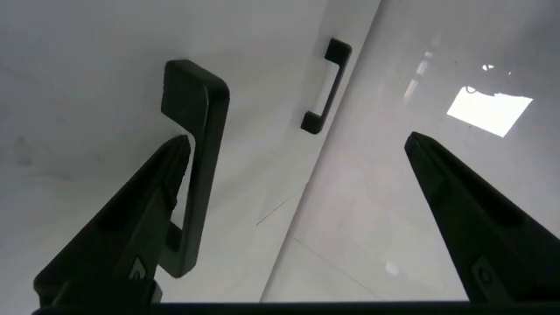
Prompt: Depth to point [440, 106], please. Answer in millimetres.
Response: 423 mm

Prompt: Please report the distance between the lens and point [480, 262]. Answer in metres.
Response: 0.085 m

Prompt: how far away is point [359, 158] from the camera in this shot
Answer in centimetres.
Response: 51.2 cm

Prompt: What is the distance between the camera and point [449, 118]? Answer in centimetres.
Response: 42.4 cm

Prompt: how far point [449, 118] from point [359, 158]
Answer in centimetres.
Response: 15.2 cm

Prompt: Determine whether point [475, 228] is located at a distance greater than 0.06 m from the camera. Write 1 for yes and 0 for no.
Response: 1

